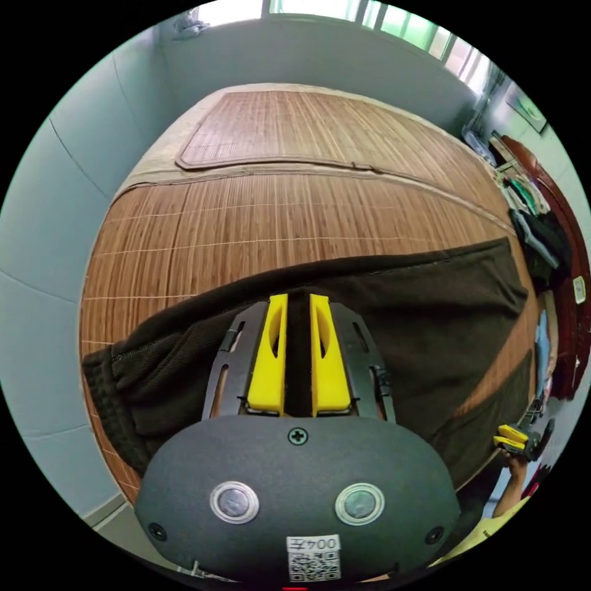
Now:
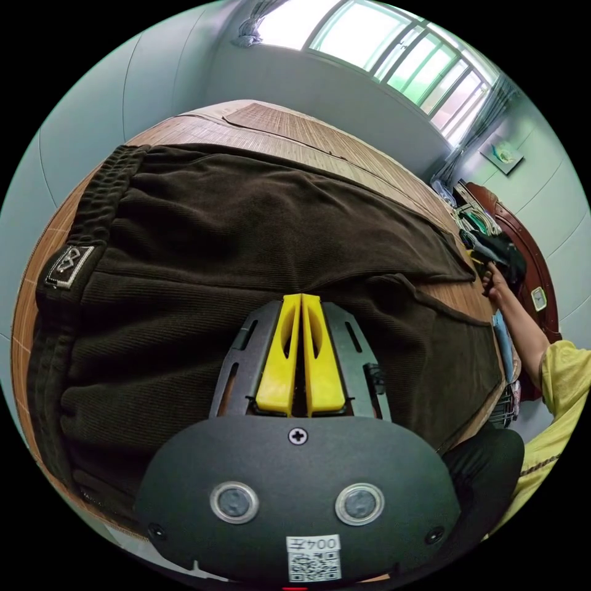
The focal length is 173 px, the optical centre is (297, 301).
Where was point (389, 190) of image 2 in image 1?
[442, 210]
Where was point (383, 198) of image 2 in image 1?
[441, 262]
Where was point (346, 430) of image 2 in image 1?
on the gripper
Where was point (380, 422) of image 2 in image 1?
on the gripper
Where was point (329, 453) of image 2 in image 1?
on the gripper
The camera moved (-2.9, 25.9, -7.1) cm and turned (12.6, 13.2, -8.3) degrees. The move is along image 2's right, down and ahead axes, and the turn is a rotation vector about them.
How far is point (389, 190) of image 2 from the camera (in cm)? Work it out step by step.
Same point in image 1: (442, 210)
Lens distortion: too large to triangulate
Depth ≈ 42.7 cm
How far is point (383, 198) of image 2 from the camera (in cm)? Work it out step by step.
Same point in image 1: (441, 262)
Lens distortion: too large to triangulate
Depth ≈ 33.1 cm
